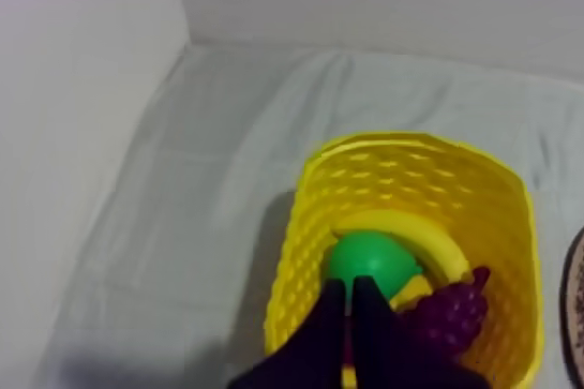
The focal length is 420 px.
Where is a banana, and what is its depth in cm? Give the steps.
Location: (439, 254)
Edge pixels: (355, 213), (469, 268)
Span in the image = √((469 - 355)² + (268 - 213)²) = 127 px
Real span ≈ 12.0 cm
Distance = focal length × real span / span in the image = 420 × 12.0 / 127 = 39.7 cm
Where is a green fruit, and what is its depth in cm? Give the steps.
Location: (367, 255)
Edge pixels: (344, 236), (394, 294)
Span in the image = √((394 - 344)² + (294 - 236)²) = 77 px
Real span ≈ 6.9 cm
Distance = focal length × real span / span in the image = 420 × 6.9 / 77 = 37.6 cm
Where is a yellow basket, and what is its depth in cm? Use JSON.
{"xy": [419, 174], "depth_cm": 37.8}
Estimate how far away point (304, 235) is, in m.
0.330
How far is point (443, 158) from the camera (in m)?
0.356
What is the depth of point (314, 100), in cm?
53.4
